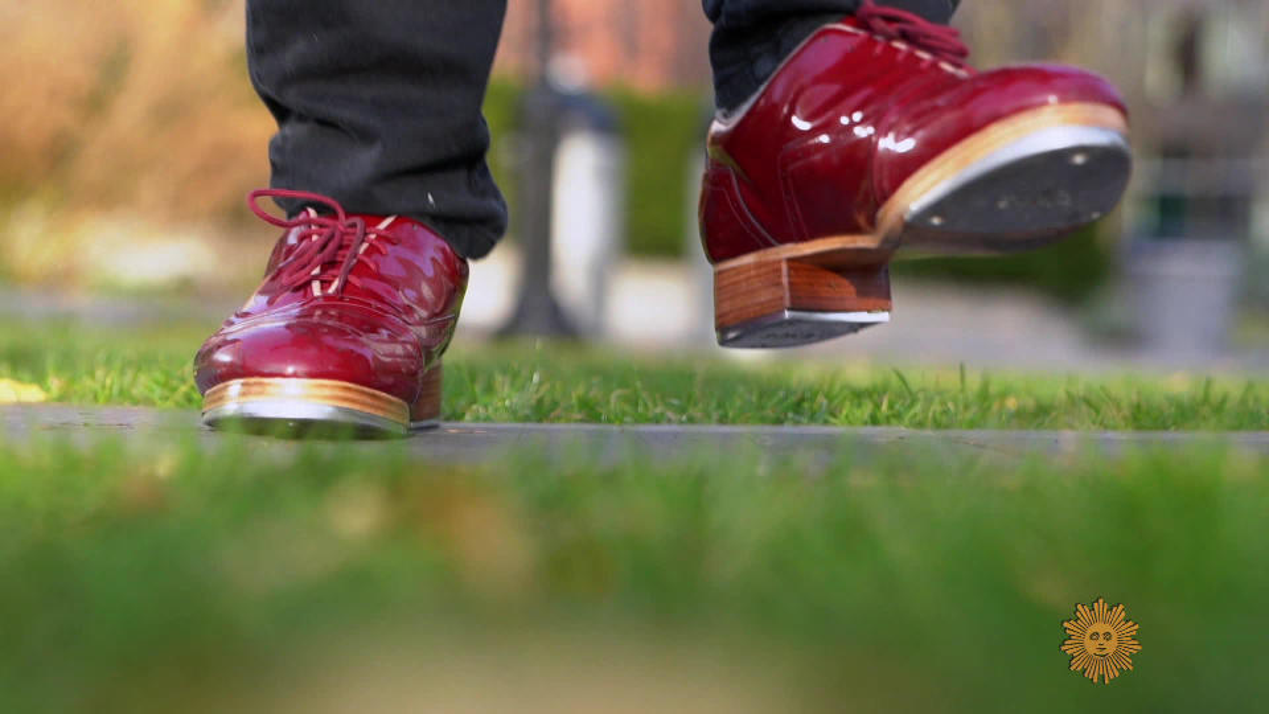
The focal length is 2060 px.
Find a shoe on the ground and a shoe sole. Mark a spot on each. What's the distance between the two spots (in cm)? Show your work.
Shoe on the ground: at (337, 328), depth ≈ 97.2 cm
Shoe sole: at (932, 220), depth ≈ 98.5 cm
Gap in the image plane ≈ 28.8 cm
Depth gap = 98.5 − 97.2 = 1.3 cm
Distance = √(gap in the image plane² + depth gap²) = √(28.8² + 1.3²) = 28.8 cm
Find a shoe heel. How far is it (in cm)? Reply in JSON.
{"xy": [801, 294], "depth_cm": 106.4}
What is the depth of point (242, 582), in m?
0.689
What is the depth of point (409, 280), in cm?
103.1
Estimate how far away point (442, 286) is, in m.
1.054
